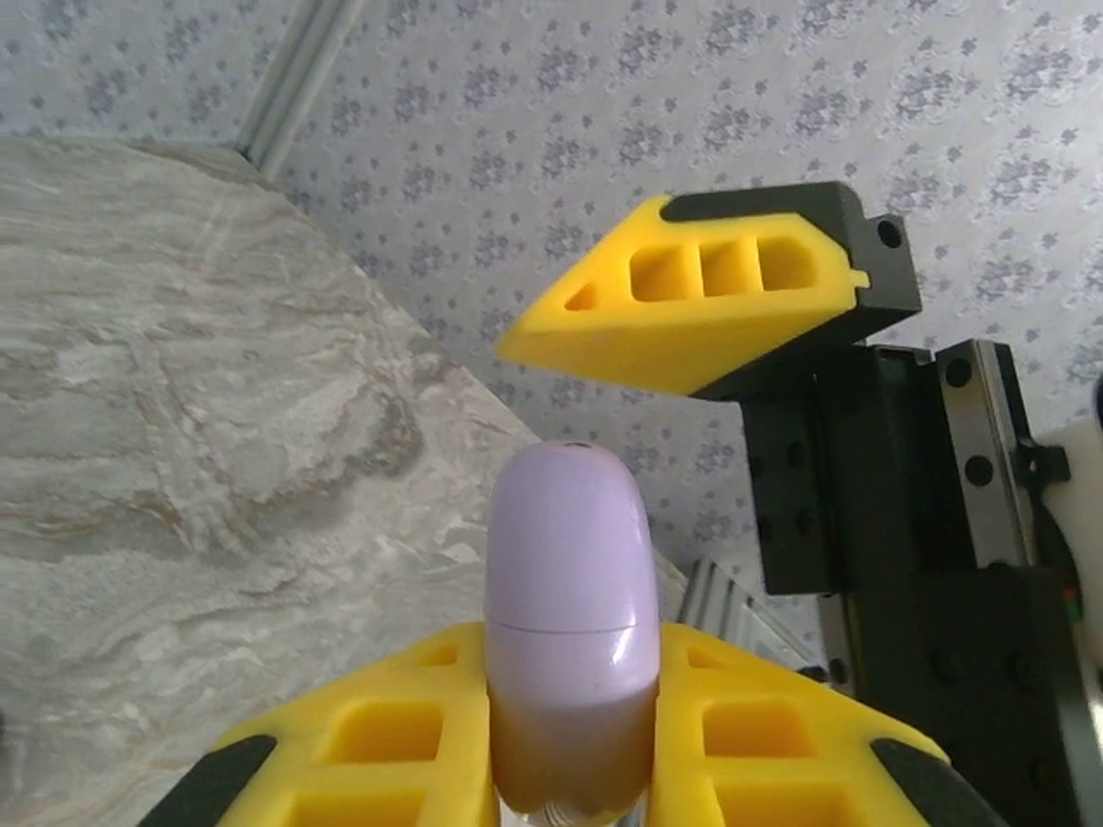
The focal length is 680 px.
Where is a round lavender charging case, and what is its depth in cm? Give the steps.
Position in the image: (573, 569)
Opposite edges: (485, 628), (659, 628)
Size in pixels = 659 − 485 = 174 px
Physical size ≈ 2.0 cm
Distance = focal length × physical size ÷ size in pixels = 680 × 2.0 ÷ 174 = 7.8 cm
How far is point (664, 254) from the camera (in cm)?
12.1
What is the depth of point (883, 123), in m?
0.624
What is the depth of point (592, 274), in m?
0.122
